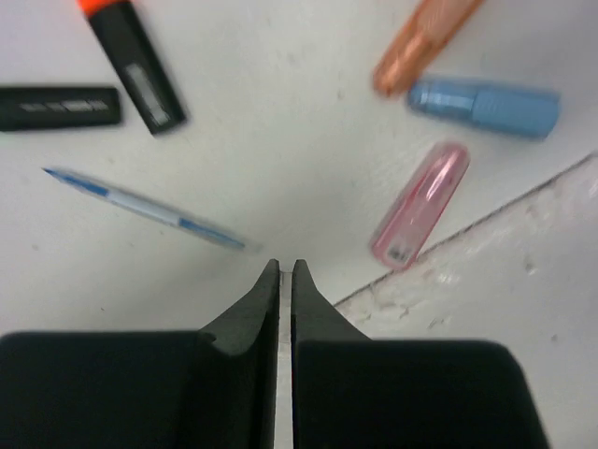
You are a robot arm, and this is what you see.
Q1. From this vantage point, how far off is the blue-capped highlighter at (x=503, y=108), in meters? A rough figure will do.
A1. 0.22 m

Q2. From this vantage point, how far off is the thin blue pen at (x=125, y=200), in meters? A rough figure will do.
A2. 0.25 m

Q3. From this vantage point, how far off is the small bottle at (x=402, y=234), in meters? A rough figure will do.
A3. 0.24 m

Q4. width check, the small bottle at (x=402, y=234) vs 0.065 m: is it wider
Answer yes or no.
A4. no

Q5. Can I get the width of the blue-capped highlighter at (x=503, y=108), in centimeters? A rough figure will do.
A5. 3 cm

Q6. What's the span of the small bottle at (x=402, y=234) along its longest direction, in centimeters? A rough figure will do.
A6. 9 cm

